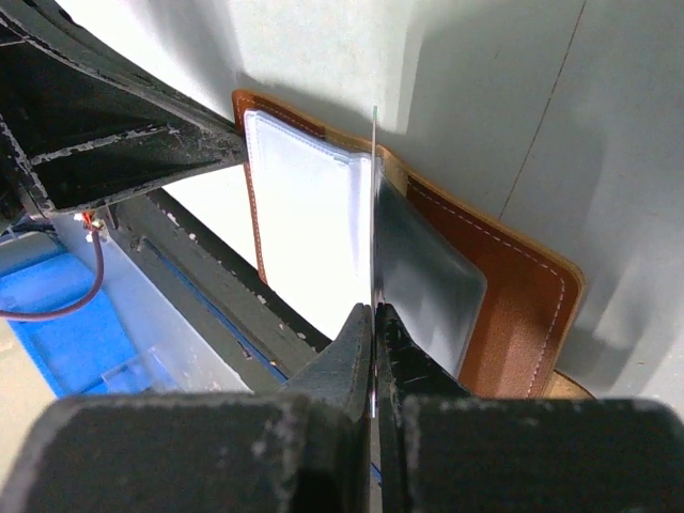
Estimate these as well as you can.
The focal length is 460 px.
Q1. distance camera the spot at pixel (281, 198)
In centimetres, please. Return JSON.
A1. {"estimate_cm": 19.2}

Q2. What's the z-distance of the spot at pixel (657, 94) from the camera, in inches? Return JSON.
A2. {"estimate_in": 3.4}

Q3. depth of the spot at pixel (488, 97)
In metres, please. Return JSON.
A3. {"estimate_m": 0.115}

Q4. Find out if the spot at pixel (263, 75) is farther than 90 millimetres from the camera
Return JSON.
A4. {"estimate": true}

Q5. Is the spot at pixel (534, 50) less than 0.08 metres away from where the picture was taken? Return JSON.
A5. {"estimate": false}

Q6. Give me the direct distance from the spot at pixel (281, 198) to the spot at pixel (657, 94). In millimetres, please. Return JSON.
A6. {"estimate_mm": 137}

